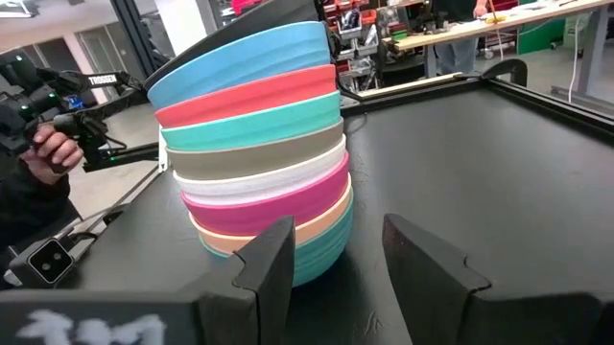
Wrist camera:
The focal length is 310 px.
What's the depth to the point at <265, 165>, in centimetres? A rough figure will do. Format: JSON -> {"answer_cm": 20}
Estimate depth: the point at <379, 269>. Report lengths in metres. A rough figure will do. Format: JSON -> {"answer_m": 0.29}
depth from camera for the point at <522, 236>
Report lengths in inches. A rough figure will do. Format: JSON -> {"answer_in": 11}
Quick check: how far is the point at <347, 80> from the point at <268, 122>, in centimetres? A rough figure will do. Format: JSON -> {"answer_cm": 223}
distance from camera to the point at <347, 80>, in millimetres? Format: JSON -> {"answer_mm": 2294}
